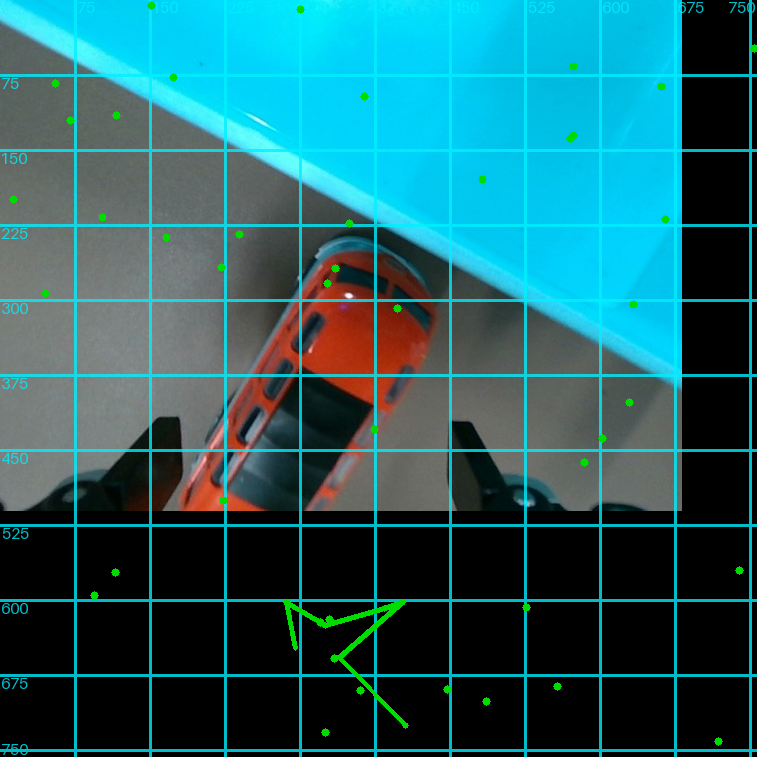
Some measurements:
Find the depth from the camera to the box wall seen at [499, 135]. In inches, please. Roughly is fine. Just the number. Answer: 7
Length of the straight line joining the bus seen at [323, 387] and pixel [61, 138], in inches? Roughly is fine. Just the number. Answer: 6
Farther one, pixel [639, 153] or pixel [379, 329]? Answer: pixel [639, 153]
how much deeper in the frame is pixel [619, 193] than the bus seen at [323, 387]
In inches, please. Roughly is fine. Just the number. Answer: 2
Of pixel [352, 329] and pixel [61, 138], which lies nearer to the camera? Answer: pixel [352, 329]
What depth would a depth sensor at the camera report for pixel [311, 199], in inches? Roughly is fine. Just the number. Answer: 7
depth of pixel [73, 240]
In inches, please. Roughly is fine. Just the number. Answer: 7
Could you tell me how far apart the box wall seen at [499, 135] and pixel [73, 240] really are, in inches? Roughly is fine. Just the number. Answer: 7
